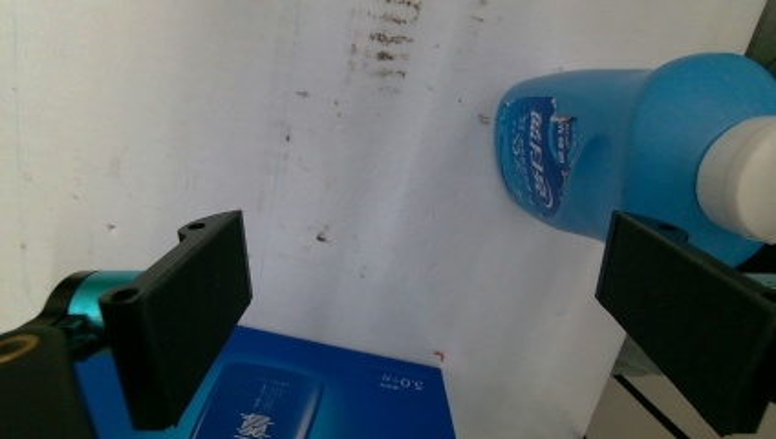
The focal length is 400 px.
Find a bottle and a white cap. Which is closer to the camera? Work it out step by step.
Bottle: pixel (645, 141), depth ≈ 12.3 cm
White cap: pixel (736, 172), depth ≈ 10.1 cm
Compare the depths: 10.1 < 12.3
Closer: white cap
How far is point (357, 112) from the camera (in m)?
0.27
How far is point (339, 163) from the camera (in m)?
0.28
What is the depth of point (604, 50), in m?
0.27
